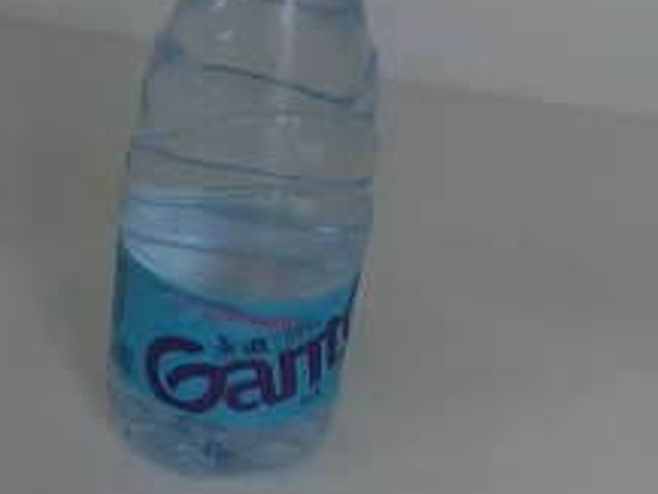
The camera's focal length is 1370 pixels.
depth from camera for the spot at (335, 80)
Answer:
The camera is 32.1 centimetres from the spot at (335, 80).
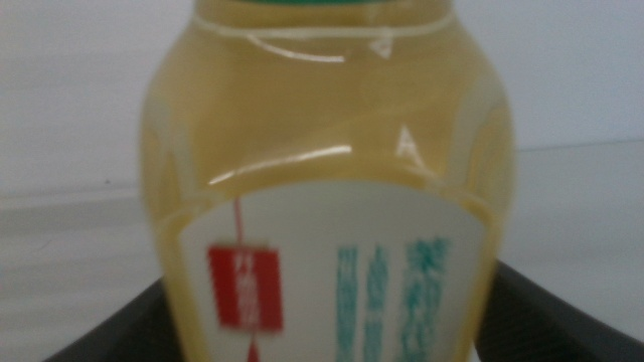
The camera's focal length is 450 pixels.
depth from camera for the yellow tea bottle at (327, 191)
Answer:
The camera is 28.7 centimetres from the yellow tea bottle at (327, 191).
